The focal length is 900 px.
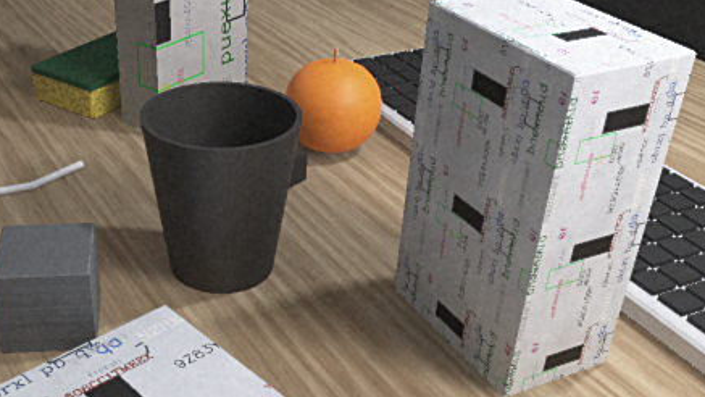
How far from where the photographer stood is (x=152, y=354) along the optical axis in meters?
0.407

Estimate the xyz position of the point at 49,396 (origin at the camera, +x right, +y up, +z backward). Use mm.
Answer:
(-132, -86, -377)

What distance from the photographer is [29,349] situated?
1.377 feet

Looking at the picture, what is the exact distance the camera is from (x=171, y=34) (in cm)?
60.5

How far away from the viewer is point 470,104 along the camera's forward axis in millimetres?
402

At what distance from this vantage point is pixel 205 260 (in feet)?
1.514

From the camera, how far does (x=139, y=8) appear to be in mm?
592

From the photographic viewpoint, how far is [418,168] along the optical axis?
0.447m

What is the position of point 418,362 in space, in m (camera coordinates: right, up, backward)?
(0.032, -0.080, -0.441)

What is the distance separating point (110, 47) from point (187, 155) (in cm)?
31.4

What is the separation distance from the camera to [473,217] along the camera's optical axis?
0.416 metres
